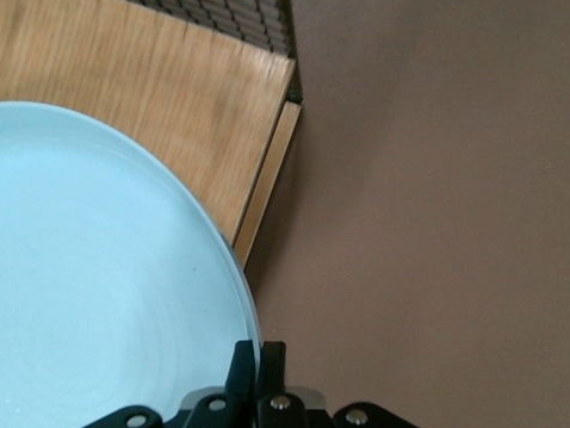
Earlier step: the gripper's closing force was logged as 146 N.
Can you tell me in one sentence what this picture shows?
A black gripper is at the edge of a light-blue plate, with a wooden surface beside it and a plain brown area to the right.
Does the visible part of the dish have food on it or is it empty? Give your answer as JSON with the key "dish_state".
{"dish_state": "empty"}
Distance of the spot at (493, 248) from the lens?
about 13.7 in
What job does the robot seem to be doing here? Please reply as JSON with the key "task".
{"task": "gripping a plate by its rim, to pick it up or put it down"}
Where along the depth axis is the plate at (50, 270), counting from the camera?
about 7.2 in
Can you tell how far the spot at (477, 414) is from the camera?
about 14.3 in
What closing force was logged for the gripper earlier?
146 N
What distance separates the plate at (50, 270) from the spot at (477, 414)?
about 13.1 in
